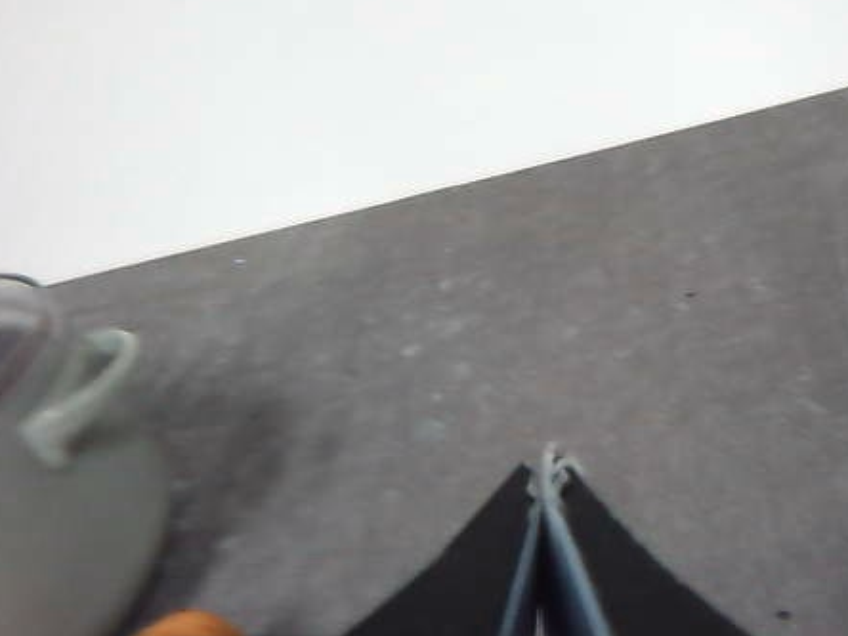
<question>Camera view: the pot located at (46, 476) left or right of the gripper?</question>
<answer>left</answer>
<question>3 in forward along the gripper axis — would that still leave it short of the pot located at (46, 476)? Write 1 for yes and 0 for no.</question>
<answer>1</answer>
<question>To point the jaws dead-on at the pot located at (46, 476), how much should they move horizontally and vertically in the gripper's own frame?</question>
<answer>8.3 in left / 4.7 in down</answer>
